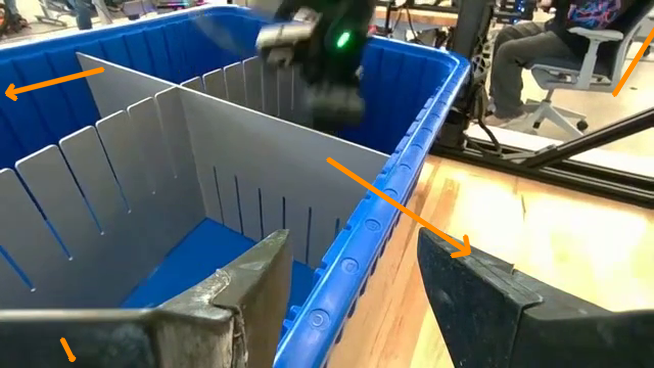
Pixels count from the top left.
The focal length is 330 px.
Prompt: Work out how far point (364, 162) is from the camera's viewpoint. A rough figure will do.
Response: Somewhere near 28 cm.

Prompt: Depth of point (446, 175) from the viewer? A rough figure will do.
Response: Its depth is about 57 cm.

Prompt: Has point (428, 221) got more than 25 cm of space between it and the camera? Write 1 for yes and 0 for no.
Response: 1

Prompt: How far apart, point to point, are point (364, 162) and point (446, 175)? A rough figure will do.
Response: Straight line: 34 cm.

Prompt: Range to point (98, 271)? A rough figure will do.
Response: 31 cm.

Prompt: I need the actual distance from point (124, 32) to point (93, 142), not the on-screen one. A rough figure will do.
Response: roughly 22 cm

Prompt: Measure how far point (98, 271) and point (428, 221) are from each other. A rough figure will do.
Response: That's roughly 40 cm.

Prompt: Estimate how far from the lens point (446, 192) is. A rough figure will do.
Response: Roughly 54 cm from the viewpoint.

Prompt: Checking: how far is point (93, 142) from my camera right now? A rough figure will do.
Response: It's roughly 27 cm from the lens.

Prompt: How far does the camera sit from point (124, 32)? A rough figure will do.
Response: The depth is 41 cm.

